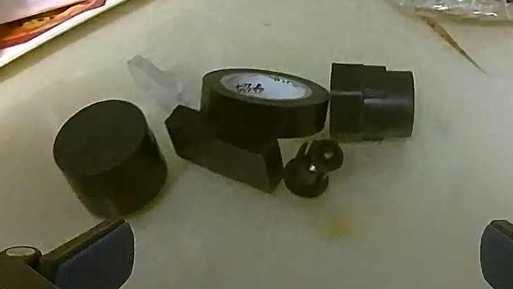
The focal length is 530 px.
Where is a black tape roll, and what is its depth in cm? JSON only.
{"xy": [243, 100], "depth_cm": 27.9}
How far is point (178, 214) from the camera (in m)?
0.289
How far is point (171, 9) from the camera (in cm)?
43.7
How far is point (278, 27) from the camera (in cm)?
40.3
